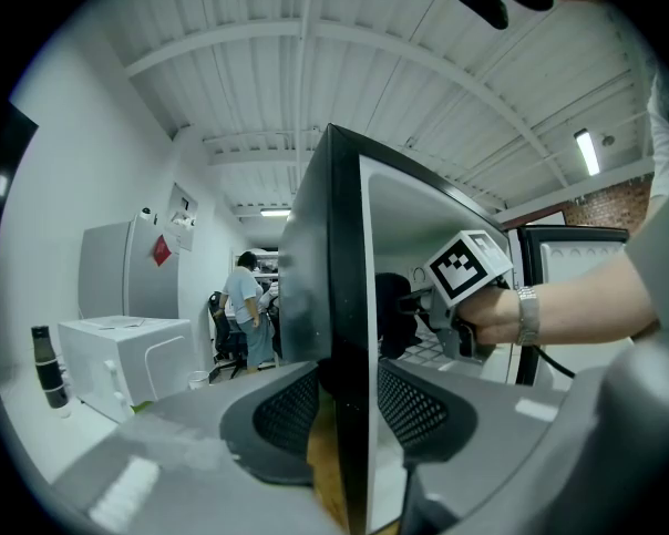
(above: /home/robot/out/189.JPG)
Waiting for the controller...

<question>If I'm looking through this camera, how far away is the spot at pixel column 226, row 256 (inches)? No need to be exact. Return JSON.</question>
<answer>{"estimate_in": 116}</answer>
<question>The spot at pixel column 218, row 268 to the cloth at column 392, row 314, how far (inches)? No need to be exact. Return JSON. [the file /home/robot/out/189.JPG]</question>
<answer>{"estimate_in": 123}</answer>
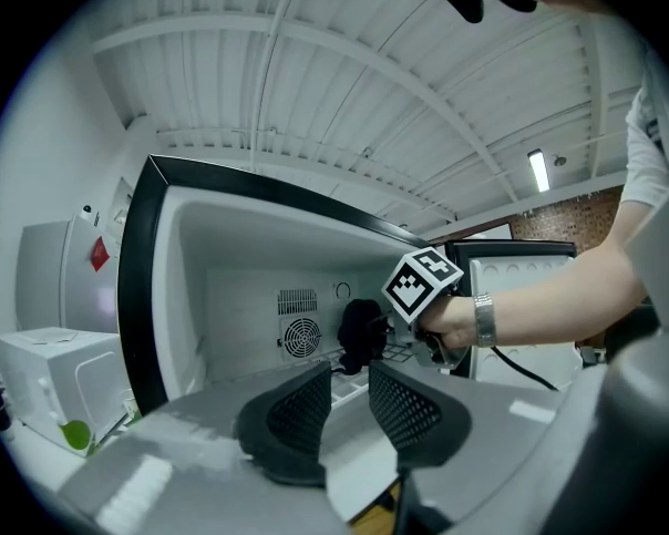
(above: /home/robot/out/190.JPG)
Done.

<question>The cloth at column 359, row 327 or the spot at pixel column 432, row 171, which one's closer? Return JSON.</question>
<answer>{"estimate": "cloth at column 359, row 327"}</answer>
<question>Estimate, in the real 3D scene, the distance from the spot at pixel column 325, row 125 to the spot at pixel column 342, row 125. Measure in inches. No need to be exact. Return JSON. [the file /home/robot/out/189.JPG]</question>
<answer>{"estimate_in": 8}</answer>
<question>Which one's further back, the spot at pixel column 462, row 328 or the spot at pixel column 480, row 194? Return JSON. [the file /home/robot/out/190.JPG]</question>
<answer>{"estimate": "spot at pixel column 480, row 194"}</answer>
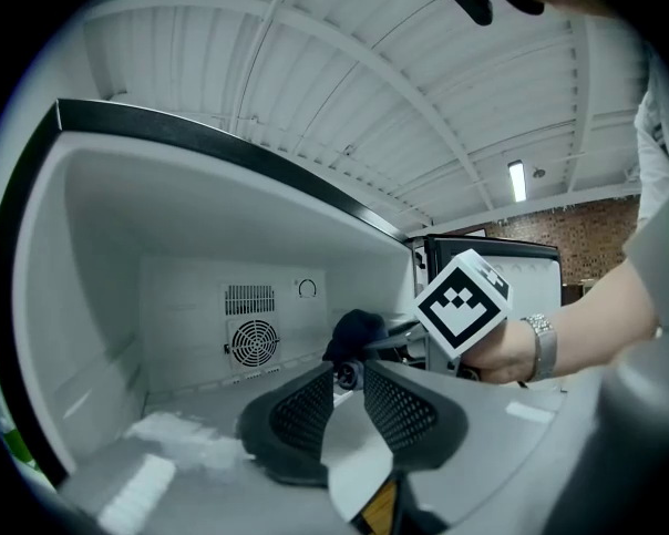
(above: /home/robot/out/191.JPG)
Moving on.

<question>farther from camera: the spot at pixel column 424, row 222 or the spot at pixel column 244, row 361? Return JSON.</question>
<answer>{"estimate": "spot at pixel column 424, row 222"}</answer>
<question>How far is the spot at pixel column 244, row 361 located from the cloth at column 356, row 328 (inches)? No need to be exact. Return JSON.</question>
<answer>{"estimate_in": 8}</answer>
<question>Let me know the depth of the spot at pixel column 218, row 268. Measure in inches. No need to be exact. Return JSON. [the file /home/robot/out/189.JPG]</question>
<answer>{"estimate_in": 102}</answer>
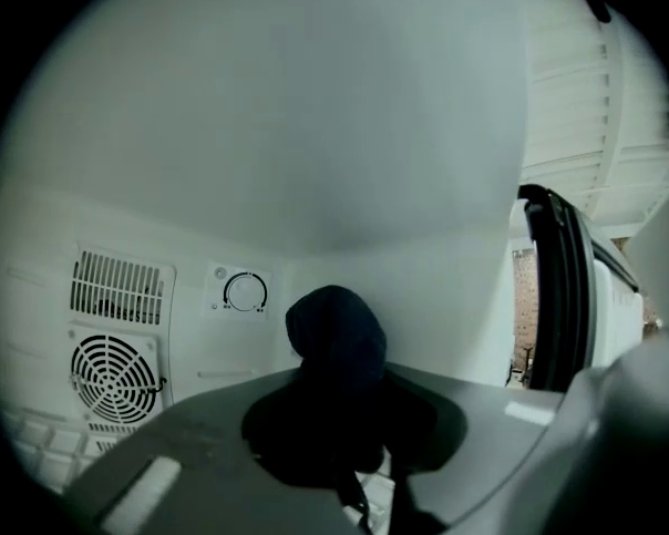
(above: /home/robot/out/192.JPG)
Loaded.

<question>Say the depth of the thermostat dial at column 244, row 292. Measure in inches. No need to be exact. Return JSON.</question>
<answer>{"estimate_in": 6}</answer>
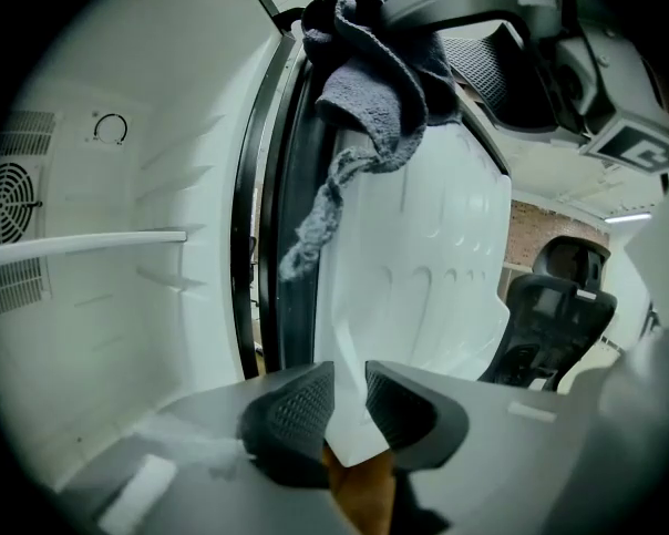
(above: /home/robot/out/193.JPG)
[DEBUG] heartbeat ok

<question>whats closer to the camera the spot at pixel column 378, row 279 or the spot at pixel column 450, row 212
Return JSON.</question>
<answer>{"estimate": "spot at pixel column 378, row 279"}</answer>
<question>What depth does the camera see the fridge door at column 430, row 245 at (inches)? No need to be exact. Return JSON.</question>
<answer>{"estimate_in": 6}</answer>
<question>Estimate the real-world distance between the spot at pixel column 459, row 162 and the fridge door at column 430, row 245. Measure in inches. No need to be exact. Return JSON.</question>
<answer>{"estimate_in": 5}</answer>
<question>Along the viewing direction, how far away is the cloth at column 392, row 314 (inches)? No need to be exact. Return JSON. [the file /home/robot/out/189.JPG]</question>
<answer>{"estimate_in": 11}</answer>
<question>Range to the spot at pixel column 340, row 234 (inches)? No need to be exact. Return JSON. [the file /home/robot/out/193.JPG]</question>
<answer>{"estimate_in": 4}</answer>
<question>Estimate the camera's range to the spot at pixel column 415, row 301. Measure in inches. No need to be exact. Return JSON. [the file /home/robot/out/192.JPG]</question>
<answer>{"estimate_in": 4}</answer>
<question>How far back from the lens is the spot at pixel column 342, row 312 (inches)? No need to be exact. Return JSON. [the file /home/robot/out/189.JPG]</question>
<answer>{"estimate_in": 3}</answer>
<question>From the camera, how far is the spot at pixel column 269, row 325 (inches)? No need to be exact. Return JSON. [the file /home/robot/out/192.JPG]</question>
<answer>{"estimate_in": 7}</answer>
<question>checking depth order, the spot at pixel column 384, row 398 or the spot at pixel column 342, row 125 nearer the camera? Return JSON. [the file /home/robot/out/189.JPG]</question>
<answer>{"estimate": "spot at pixel column 384, row 398"}</answer>
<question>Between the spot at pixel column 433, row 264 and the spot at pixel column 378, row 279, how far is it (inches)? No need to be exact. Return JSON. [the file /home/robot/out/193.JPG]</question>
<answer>{"estimate_in": 3}</answer>
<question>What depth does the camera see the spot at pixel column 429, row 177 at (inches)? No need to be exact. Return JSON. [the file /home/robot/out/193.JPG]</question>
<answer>{"estimate_in": 6}</answer>
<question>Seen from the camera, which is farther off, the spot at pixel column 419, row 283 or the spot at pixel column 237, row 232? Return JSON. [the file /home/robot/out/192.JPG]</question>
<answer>{"estimate": "spot at pixel column 237, row 232"}</answer>
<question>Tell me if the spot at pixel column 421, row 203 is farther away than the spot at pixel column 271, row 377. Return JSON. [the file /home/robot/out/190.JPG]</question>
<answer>{"estimate": true}</answer>
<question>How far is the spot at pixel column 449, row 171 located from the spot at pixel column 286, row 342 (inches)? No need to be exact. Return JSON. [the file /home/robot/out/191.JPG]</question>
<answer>{"estimate_in": 120}</answer>
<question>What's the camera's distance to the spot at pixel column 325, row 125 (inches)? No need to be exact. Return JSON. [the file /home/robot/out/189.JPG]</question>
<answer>{"estimate_in": 64}</answer>
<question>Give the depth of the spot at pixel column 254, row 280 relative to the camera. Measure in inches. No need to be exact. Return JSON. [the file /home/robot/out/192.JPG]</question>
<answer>{"estimate_in": 7}</answer>
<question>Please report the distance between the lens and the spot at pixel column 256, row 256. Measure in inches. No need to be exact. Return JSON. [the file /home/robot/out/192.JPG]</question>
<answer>{"estimate_in": 7}</answer>
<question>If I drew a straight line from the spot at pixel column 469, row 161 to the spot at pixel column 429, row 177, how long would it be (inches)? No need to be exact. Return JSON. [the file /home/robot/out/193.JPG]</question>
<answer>{"estimate_in": 4}</answer>
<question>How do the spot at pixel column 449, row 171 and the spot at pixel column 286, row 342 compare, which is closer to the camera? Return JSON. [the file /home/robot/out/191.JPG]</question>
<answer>{"estimate": "spot at pixel column 286, row 342"}</answer>
